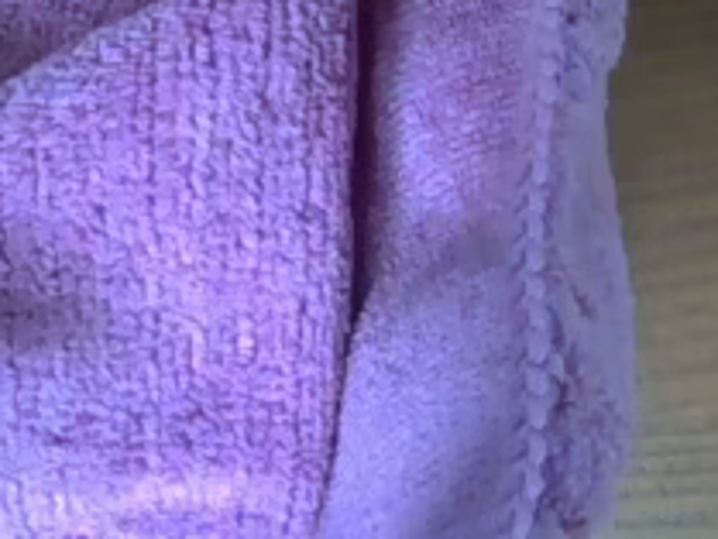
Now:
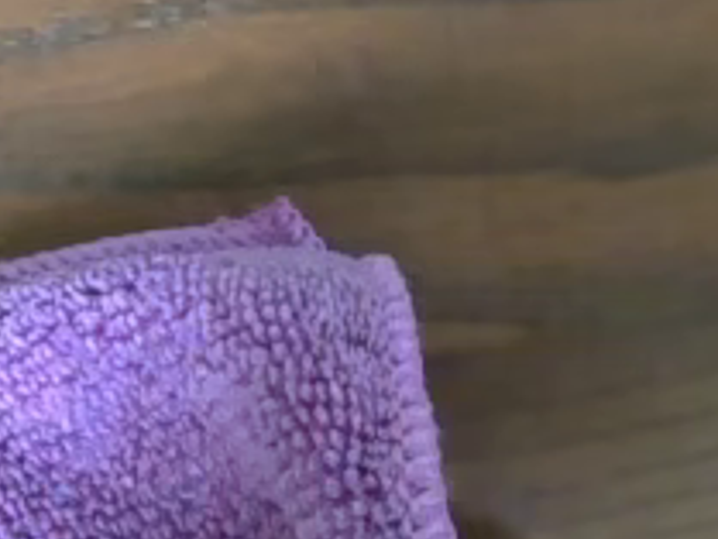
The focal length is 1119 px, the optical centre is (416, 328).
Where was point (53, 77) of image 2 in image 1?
out of view
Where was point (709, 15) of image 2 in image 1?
out of view
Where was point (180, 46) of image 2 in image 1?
out of view
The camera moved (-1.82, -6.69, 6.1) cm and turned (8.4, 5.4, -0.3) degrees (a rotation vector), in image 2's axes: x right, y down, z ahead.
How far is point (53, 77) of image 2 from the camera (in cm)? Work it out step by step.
Same point in image 1: out of view, so can't triangulate
Depth ≈ 15.9 cm
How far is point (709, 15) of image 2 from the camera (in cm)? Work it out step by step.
Same point in image 1: out of view, so can't triangulate
Depth ≈ 15.6 cm
